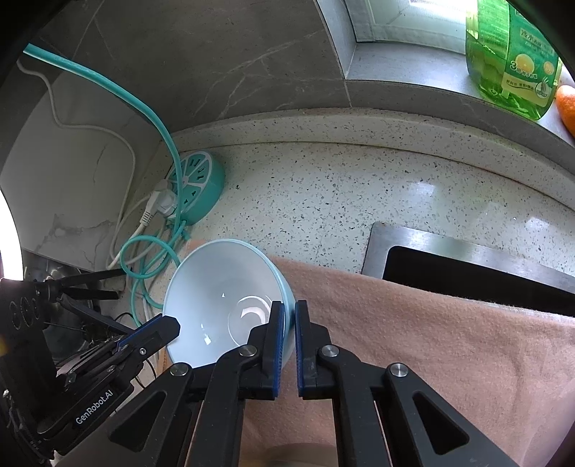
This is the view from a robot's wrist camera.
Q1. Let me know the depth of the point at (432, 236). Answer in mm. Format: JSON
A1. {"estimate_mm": 175}

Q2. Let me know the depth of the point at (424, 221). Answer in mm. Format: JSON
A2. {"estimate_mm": 184}

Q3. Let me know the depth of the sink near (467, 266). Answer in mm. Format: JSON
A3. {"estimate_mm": 154}

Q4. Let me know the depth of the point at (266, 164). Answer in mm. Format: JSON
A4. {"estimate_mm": 276}

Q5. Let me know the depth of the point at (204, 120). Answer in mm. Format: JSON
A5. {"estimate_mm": 285}

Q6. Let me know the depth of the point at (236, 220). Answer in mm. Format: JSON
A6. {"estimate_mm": 268}

